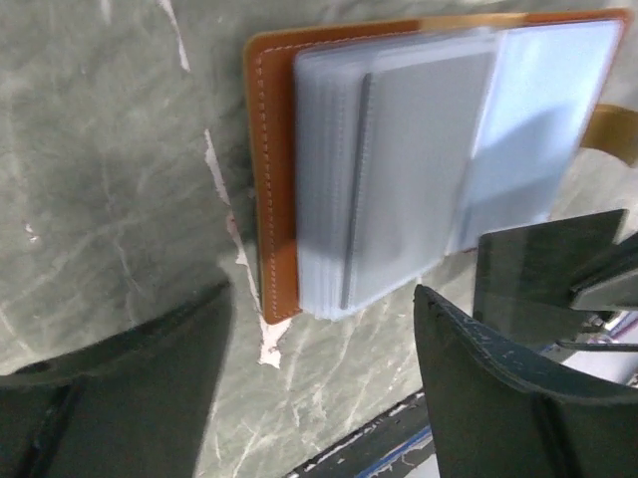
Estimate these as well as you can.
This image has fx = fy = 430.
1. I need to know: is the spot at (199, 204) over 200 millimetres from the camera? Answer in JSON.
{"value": false}
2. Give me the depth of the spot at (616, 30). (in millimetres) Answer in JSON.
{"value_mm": 161}
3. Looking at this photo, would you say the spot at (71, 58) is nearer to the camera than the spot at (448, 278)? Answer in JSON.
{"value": true}
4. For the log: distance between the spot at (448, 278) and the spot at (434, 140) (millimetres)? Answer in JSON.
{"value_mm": 108}
